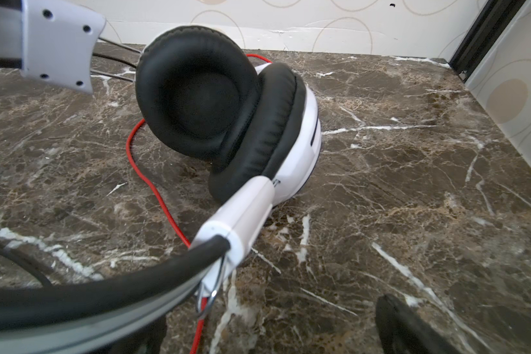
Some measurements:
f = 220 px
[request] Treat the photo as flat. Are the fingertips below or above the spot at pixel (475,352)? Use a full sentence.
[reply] The fingertips appear above the spot at pixel (475,352) in the photo.
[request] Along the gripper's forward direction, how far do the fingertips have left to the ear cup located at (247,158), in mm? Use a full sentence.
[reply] The fingertips would draw even with the ear cup located at (247,158) after a forward move of 53 millimetres.
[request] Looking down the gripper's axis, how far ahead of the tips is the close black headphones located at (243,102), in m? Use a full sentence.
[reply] Moving straight along its axis, the tool tip reaches the level of the close black headphones located at (243,102) after 0.08 metres.
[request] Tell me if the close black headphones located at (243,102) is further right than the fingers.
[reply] No
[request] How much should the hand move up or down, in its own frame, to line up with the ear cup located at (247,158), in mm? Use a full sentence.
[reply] For the arm to point straight at the ear cup located at (247,158), its up/down shift in the gripper's frame is 44 millimetres up.
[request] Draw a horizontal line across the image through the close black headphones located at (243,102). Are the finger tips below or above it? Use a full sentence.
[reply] The finger tips appear below the close black headphones located at (243,102) in the image.
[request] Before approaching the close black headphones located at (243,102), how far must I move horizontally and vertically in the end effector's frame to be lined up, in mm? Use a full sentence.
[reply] To line the gripper up with the close black headphones located at (243,102) in its own frame, it should move 16 millimetres to the left and 68 millimetres up.
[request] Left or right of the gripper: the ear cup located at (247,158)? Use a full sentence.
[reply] Relative to my fingers, the ear cup located at (247,158) is on my left.
